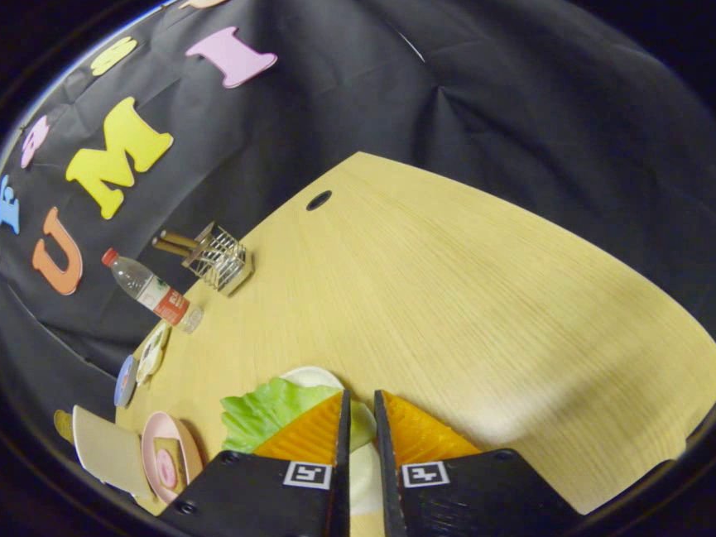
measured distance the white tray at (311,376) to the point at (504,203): 24 cm
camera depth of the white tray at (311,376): 19 cm
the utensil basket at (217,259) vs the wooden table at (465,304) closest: the wooden table
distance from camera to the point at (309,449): 8 cm
